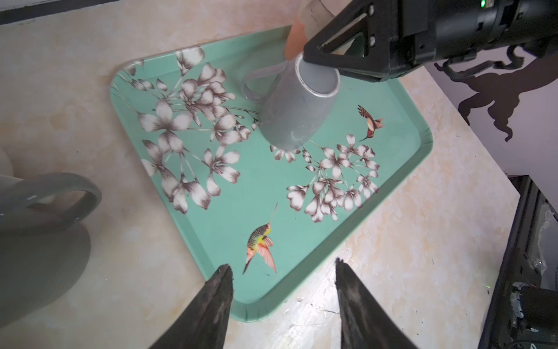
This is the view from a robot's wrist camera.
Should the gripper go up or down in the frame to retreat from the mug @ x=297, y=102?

down

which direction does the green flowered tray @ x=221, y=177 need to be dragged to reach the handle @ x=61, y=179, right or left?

left

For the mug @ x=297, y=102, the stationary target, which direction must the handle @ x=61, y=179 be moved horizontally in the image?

right

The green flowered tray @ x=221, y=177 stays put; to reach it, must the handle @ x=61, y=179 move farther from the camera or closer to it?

farther

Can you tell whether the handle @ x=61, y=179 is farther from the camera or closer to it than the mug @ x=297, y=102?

closer

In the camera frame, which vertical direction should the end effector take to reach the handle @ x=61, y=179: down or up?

up

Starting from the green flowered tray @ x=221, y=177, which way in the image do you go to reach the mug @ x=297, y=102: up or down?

up

